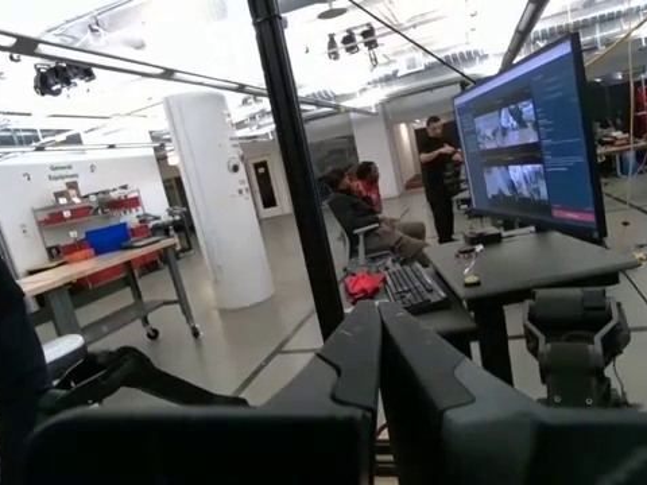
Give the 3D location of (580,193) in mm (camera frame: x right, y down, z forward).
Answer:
(565, -108, 943)

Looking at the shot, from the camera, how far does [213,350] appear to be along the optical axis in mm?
3728

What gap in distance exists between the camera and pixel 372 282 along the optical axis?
1600 mm

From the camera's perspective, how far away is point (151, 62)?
12.555ft

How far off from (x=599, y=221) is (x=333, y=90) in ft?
15.327

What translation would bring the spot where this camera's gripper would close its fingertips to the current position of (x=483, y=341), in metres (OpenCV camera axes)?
(0.411, 0.245, 1.040)

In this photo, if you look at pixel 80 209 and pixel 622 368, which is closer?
pixel 622 368

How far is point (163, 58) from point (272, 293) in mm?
2567

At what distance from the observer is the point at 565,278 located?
110.2cm

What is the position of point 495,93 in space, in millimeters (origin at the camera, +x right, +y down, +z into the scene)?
(497, -430, 1249)

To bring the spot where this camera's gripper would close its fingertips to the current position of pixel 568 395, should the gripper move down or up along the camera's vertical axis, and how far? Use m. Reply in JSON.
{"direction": "down", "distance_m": 0.112}

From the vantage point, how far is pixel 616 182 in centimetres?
592.5

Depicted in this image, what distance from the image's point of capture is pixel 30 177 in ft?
16.276

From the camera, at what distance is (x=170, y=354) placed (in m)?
3.849

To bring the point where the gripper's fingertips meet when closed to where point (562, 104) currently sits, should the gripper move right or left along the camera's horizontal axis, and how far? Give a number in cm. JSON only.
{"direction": "right", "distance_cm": 51.1}

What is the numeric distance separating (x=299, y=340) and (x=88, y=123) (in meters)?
3.719

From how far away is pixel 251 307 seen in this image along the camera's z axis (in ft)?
15.286

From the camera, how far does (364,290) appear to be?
1550 millimetres

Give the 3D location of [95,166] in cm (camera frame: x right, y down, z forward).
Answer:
(-269.2, -89.7, 523.5)

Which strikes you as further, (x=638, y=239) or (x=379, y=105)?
(x=379, y=105)

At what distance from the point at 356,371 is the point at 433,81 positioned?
5.812 metres

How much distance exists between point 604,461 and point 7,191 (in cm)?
598.3

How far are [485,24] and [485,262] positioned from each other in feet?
15.167

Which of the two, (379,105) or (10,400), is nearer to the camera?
(10,400)

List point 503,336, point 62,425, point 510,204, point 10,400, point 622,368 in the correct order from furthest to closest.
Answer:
1. point 622,368
2. point 510,204
3. point 503,336
4. point 10,400
5. point 62,425

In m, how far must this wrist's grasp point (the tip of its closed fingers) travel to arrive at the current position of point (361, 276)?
1.576

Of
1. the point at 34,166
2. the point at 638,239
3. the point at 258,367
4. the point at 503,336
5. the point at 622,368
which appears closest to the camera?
the point at 503,336
